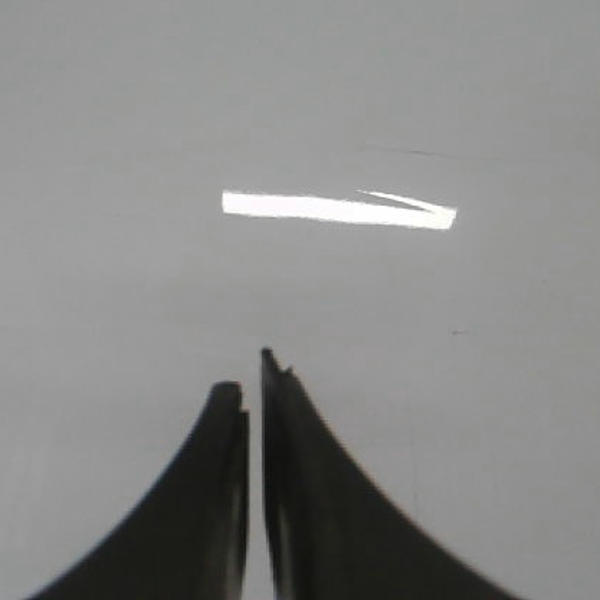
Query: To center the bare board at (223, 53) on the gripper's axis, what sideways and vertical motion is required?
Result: The alignment correction needed for the bare board at (223, 53) in the gripper frame is 1.8 cm left and 2.8 cm up.
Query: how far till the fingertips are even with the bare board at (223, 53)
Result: That'd be 31.4 cm.
